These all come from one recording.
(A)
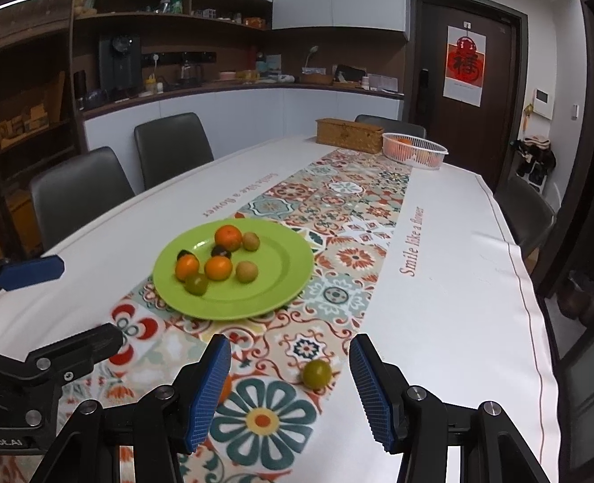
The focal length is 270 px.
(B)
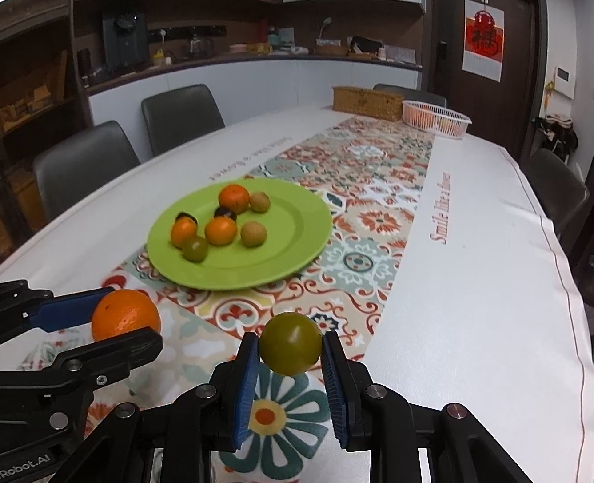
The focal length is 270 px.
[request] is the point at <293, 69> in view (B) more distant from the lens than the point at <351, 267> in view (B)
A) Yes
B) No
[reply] A)
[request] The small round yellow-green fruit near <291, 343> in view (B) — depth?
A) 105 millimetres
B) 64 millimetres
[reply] A)
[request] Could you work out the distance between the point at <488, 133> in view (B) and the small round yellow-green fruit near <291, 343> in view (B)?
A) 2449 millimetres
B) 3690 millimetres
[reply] A)
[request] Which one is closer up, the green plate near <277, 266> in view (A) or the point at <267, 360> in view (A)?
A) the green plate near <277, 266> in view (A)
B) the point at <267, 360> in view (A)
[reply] B)
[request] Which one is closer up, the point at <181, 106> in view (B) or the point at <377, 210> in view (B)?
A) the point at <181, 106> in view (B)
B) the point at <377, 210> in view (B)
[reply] B)
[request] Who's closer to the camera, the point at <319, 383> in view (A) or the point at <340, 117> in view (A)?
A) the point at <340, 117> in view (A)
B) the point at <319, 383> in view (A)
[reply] B)
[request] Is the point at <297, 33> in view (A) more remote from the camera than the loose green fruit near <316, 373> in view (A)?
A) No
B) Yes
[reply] B)
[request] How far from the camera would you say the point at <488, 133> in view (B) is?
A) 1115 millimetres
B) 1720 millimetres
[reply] B)
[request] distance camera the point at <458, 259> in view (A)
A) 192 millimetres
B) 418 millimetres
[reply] B)
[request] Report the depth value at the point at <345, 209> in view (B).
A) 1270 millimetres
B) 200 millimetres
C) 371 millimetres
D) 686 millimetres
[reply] C)
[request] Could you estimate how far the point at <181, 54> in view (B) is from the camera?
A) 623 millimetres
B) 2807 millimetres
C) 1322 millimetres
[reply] C)
